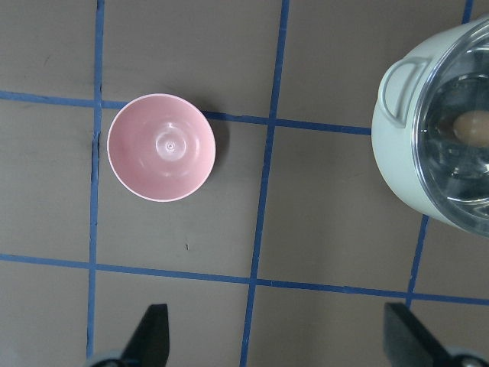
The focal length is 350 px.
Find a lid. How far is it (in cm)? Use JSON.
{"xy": [451, 138], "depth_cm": 44.4}
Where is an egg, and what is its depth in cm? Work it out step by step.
Location: (471, 125)
Edges: (471, 111), (471, 145)
Size in pixels = 145 - 111 = 34 px
True size ≈ 4.3 cm
Depth = focal length * true size / size in pixels = 350 * 4.3 / 34 = 44.3 cm
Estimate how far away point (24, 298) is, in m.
0.534
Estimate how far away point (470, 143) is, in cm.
43.3
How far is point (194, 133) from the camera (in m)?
0.474
